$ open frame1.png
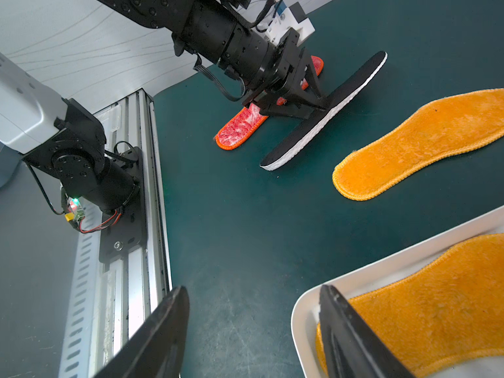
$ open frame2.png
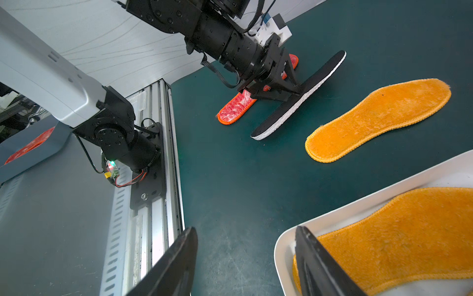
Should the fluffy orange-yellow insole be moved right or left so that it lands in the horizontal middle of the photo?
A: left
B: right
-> A
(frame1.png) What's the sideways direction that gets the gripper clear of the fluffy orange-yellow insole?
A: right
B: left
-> B
